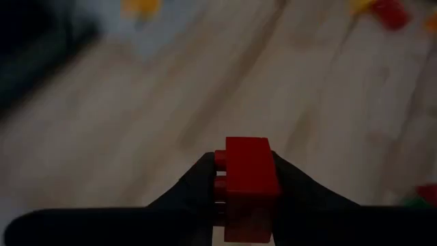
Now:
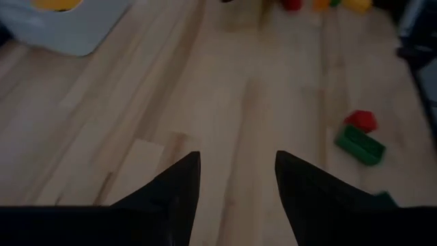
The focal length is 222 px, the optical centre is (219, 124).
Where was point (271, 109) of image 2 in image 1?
[322, 151]
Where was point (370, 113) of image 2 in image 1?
out of view
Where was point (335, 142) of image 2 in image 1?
hidden
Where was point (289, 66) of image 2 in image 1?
[363, 102]
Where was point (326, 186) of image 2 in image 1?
on the gripper
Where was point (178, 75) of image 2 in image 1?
[232, 90]
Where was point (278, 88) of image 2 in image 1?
[339, 127]
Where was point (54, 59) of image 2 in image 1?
[128, 54]
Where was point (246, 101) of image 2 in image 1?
[295, 134]
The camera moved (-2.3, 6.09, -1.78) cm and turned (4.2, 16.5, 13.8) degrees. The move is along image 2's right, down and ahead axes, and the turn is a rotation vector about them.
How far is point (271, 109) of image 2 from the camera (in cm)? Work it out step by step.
Match in image 1: (322, 151)
Lens distortion: small
With the camera's turn undone = (322, 151) rotated by (-4.2, -16.5, -13.8) degrees = (258, 148)
Shift in y = 148 - 109 = 39 px
Pixels from centre = 148 - 124 = 24 px
Depth = (focal length * move down - pixels from centre * move ahead) / shift = (222 * 6.09 - 24 * (-1.78)) / 39 = (1351.98 - (-42.72)) / 39 = 1394.7 / 39 = 35.8 cm
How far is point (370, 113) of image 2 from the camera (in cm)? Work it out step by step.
Match in image 1: out of view, so can't triangulate
Depth by eye ~ 34.6 cm
